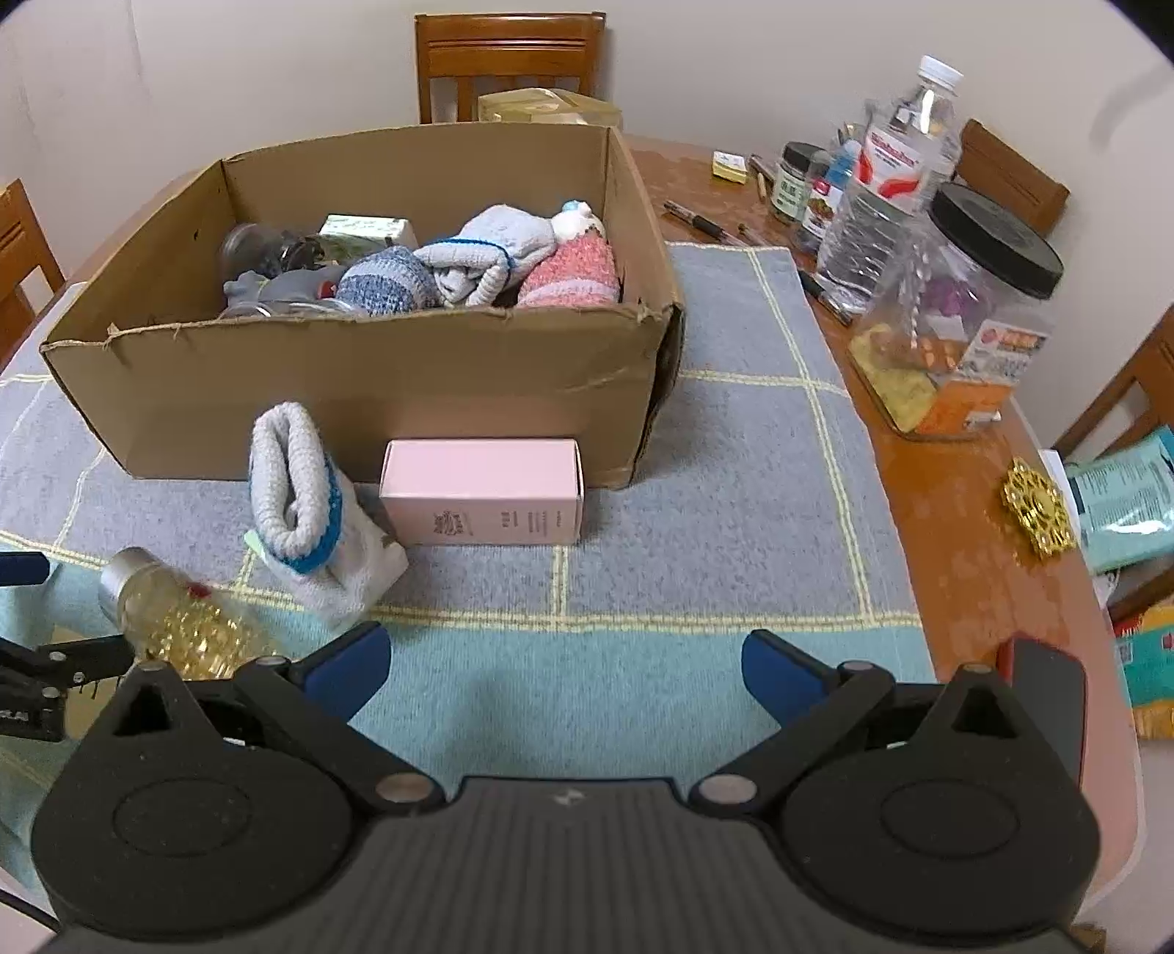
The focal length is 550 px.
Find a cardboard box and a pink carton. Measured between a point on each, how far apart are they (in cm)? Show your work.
Cardboard box: pixel (367, 389), depth ≈ 19.4 cm
Pink carton: pixel (483, 490), depth ≈ 21.1 cm
Difference in the image plane ≈ 5.7 cm
Depth difference = 21.1 - 19.4 = 1.7 cm
Distance = sqrt(difference in the image plane^2 + depth difference^2) = sqrt(5.7^2 + 1.7^2) = 5.9 cm
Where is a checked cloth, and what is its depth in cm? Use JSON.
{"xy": [705, 514], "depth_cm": 25.5}
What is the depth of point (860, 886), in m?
0.04
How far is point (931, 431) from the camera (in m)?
0.29
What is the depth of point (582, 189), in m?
0.33
